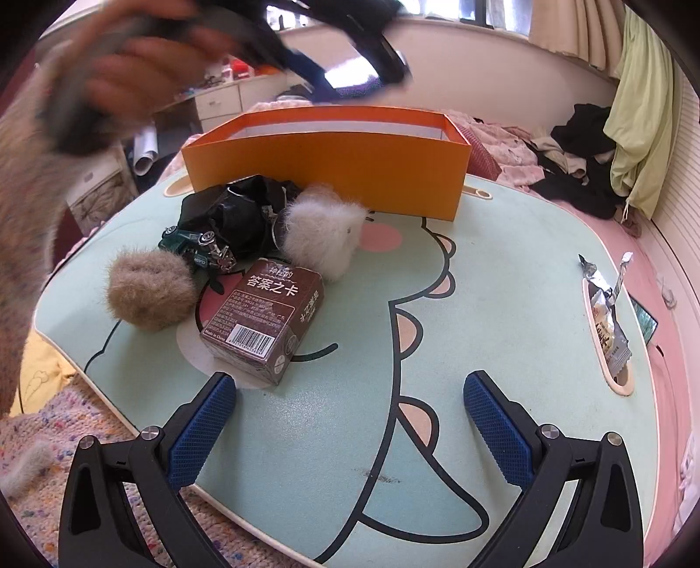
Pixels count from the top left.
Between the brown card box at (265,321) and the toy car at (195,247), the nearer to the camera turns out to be the brown card box.
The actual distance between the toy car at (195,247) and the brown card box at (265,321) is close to eight centimetres.
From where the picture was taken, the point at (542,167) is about seventy-three centimetres away.
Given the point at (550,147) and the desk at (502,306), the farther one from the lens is the point at (550,147).
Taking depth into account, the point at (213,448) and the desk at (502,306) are seventeen centimetres apart.
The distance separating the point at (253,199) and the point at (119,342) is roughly thirteen centimetres.
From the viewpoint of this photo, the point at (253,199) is fifteen centimetres away.
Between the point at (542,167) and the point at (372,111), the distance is eighty-nine centimetres.
